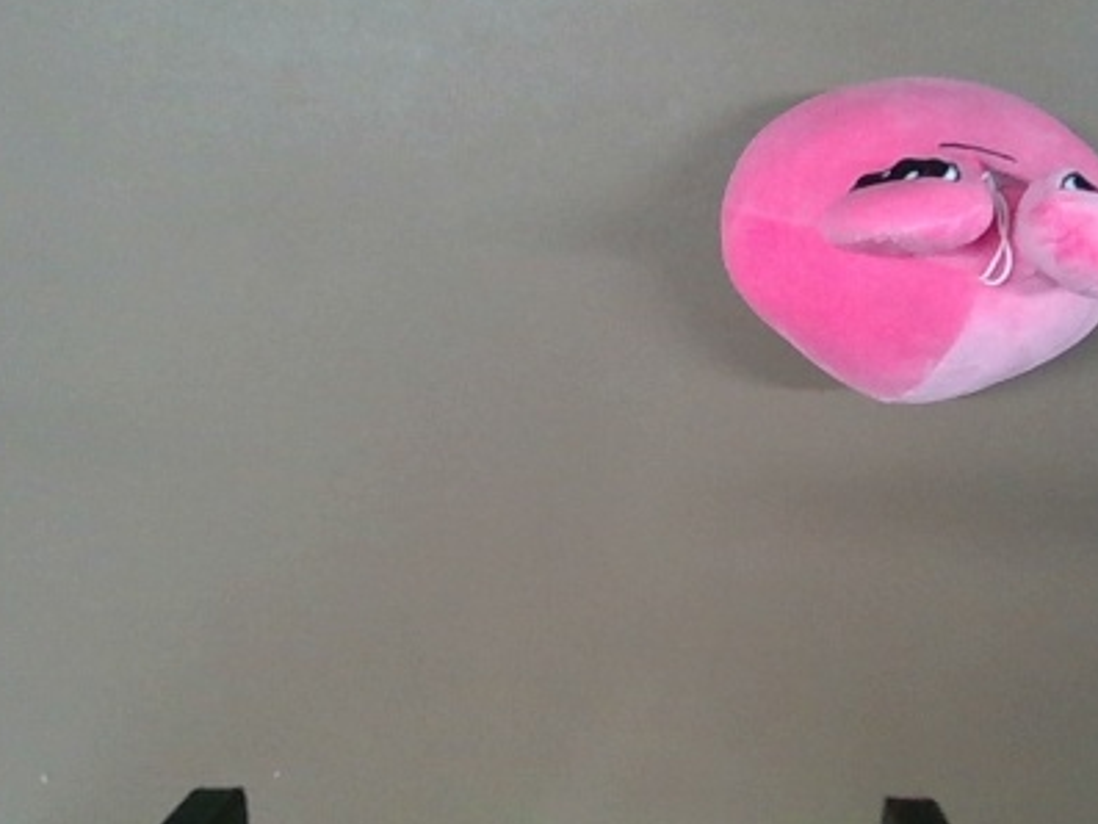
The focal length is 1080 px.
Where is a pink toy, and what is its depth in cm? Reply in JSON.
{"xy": [922, 228], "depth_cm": 38.2}
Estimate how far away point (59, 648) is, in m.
0.707
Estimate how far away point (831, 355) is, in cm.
49.0
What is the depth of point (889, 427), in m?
0.591
